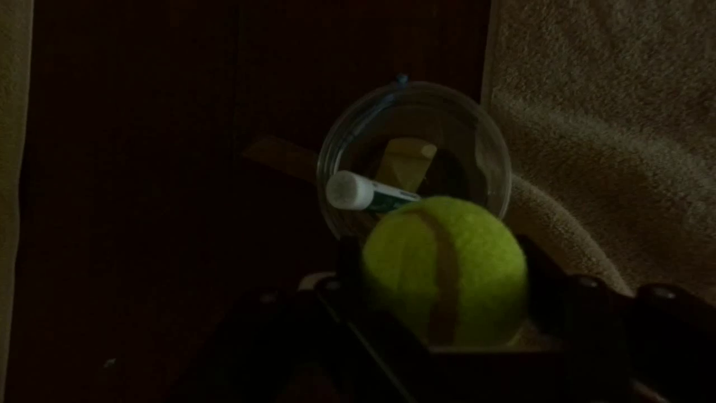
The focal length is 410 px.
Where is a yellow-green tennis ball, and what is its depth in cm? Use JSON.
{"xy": [443, 258], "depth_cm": 13.0}
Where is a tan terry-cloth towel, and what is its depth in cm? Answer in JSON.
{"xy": [600, 84], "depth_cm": 29.3}
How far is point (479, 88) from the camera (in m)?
0.301
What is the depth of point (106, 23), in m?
0.324
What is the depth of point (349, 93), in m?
0.308
